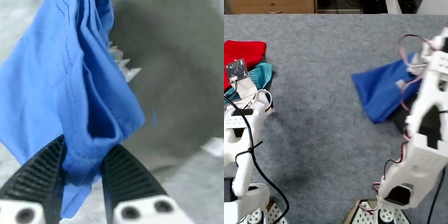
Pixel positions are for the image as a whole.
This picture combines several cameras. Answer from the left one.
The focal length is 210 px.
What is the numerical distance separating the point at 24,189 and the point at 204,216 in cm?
23.1

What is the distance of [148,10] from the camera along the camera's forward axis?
0.605 feet

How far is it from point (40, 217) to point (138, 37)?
16.3cm

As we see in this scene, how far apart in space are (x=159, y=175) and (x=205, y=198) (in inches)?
3.13

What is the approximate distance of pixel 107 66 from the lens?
11.7 centimetres

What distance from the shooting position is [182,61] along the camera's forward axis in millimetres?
186

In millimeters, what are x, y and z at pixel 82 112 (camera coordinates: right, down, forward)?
(-15, 0, 108)

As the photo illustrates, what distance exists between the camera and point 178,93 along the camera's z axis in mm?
189

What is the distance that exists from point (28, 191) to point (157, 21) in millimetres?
167

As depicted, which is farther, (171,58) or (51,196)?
(171,58)

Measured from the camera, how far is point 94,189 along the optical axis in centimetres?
24.6

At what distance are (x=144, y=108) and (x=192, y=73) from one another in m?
0.050

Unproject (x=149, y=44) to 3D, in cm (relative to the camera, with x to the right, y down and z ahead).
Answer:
(3.3, -6.0, 18.9)

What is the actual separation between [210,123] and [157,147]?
50 mm

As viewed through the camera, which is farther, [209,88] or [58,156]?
[209,88]

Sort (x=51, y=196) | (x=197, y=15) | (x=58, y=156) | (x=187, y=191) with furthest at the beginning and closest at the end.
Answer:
(x=187, y=191) → (x=197, y=15) → (x=58, y=156) → (x=51, y=196)

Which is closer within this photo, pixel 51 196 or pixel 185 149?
pixel 51 196

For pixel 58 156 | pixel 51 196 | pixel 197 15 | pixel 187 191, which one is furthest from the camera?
pixel 187 191

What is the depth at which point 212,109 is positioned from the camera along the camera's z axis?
0.190m

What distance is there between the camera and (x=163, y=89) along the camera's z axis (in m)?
0.190

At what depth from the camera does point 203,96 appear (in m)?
0.188

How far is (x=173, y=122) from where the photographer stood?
7.62 inches

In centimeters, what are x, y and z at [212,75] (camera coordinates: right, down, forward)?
(8.4, -3.1, 18.4)
